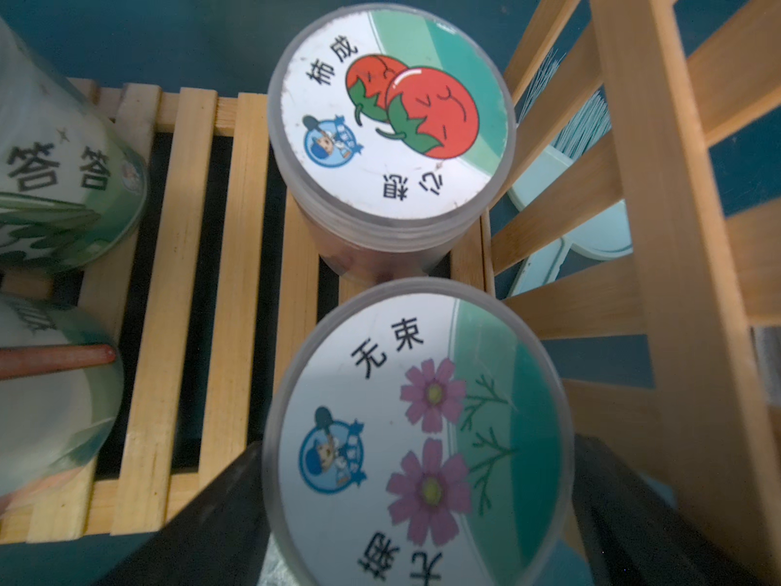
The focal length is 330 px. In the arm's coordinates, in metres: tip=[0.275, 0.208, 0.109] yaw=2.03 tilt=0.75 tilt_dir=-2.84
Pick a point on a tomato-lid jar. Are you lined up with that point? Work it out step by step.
Tomato-lid jar: pixel (390, 137)
Spot straight below the gripper: (415, 463)
Error right in the picture ~ -0.011 m
Error up in the picture ~ 0.093 m
Picture right, in the arm's axes = (cos(yaw), sin(yaw)) = (cos(2.03), sin(2.03)) = (-0.443, 0.896)
Picture up, in the arm's axes = (-sin(yaw), cos(yaw)) = (-0.896, -0.443)
Move = error right * picture right + error up * picture up = -0.011 * (-0.443, 0.896) + 0.093 * (-0.896, -0.443) = (-0.078, -0.051) m
Target = tip + move = (0.275, 0.208) + (-0.078, -0.051) = (0.197, 0.157) m
Distance to move = sqrt((-0.078)**2 + (-0.051)**2) = 0.093 m
Lined up (within 0.02 m)? 0.093 >= 0.02, so no
